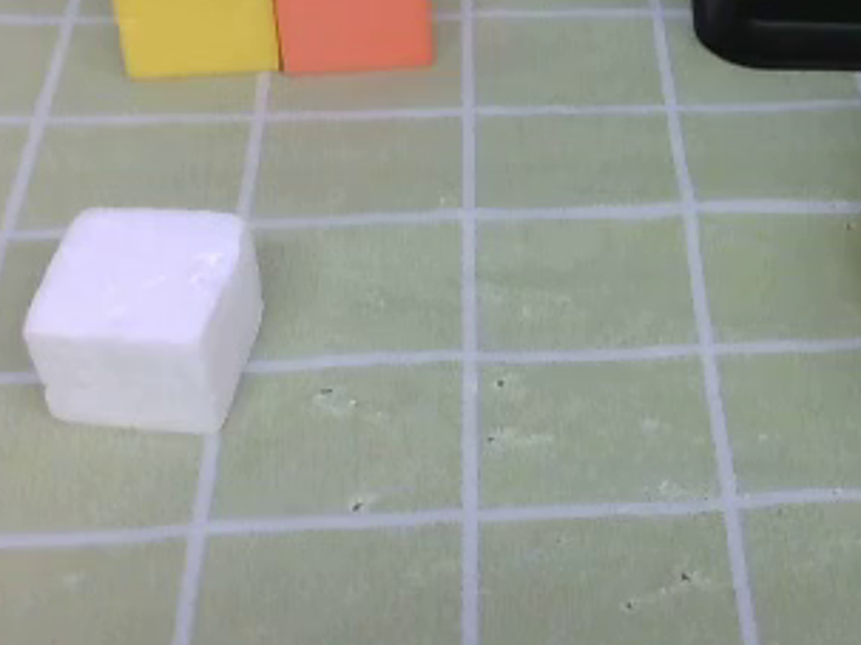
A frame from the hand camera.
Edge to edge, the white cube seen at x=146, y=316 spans 0.04 meters.
